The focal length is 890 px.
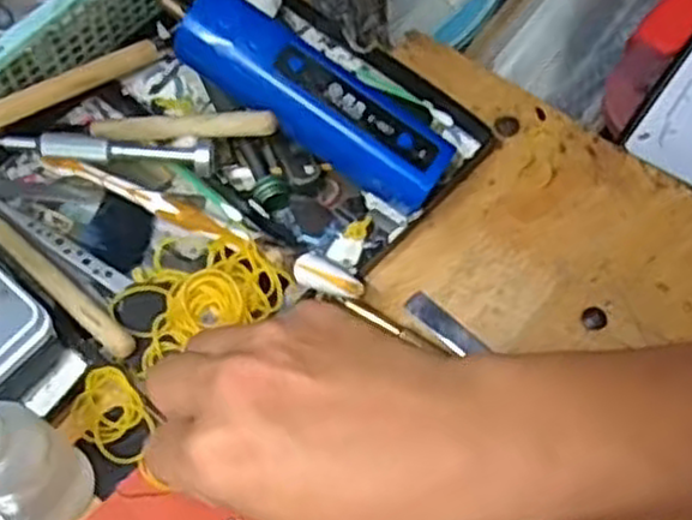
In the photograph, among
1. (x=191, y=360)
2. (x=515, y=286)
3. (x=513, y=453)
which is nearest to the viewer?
(x=513, y=453)

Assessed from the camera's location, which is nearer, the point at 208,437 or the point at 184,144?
the point at 208,437

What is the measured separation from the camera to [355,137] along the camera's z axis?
0.394 m

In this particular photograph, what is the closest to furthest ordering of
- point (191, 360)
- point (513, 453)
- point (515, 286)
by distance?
point (513, 453) < point (191, 360) < point (515, 286)

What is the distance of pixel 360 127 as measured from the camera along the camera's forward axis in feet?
1.294

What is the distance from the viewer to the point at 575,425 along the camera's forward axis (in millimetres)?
281

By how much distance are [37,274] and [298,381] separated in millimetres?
170

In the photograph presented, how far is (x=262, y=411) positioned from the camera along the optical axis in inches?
11.24

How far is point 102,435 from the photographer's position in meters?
0.377

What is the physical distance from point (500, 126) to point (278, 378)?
211mm

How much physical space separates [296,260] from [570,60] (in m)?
0.249

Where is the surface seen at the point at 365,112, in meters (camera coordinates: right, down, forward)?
(0.008, -0.064, 0.396)

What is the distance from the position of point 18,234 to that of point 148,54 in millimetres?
110

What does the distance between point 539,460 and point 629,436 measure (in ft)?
0.097

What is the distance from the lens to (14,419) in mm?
316

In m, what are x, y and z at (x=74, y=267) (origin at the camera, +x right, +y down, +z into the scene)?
(-0.124, 0.004, 0.407)

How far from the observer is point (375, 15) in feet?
1.531

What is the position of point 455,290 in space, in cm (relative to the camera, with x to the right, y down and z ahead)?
(4.9, 1.4, 40.4)

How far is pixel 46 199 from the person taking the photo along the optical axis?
433 mm

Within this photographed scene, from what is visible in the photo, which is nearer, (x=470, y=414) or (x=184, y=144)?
(x=470, y=414)

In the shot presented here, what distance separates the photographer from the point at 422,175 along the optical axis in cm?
39.8

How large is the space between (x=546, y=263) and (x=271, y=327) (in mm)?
154

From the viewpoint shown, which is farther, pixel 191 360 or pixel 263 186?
pixel 263 186
